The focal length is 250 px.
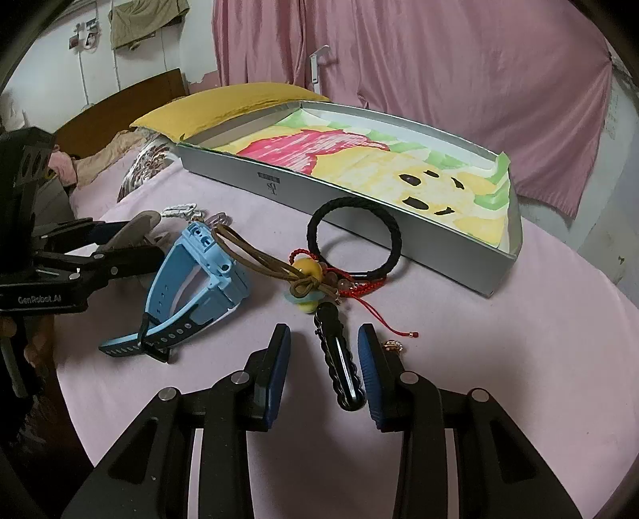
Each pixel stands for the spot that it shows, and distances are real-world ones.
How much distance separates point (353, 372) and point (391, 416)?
52mm

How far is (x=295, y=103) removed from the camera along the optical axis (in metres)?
0.354

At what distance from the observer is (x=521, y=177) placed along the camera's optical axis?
0.832 metres

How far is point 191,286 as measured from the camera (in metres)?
0.147

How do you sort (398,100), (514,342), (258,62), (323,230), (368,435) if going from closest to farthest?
(368,435)
(514,342)
(323,230)
(398,100)
(258,62)

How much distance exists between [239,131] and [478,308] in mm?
353

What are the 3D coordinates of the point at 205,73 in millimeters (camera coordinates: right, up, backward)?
(-1067, 1796, -1512)

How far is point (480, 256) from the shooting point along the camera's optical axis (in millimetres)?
121

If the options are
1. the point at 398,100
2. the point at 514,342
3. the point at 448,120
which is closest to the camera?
the point at 514,342

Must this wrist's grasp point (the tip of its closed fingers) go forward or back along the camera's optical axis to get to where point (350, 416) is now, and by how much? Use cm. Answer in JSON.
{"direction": "back", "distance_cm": 2.8}

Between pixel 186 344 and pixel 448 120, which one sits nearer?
pixel 186 344

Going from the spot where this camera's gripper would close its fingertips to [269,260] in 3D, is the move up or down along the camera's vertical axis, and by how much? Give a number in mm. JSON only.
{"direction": "up", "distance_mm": 41}

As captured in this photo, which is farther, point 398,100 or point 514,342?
point 398,100

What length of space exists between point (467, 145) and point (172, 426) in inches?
15.51

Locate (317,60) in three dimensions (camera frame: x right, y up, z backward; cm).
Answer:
(-2.2, 117.4, -100.4)

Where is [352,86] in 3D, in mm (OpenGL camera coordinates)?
(171, 1006, -1069)

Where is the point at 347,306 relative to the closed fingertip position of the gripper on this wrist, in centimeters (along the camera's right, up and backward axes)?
(1.4, 1.5, -1.0)

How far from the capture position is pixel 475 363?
113 mm

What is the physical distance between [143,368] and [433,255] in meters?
0.192

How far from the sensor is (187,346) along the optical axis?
12.1 centimetres

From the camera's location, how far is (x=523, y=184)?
2.768 ft

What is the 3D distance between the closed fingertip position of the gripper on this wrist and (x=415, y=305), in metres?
0.058

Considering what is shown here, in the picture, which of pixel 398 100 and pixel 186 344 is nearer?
pixel 186 344

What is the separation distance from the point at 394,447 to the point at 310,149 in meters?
0.294

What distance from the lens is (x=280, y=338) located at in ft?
0.325

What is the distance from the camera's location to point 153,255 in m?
0.133

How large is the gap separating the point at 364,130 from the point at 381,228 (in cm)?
25.4
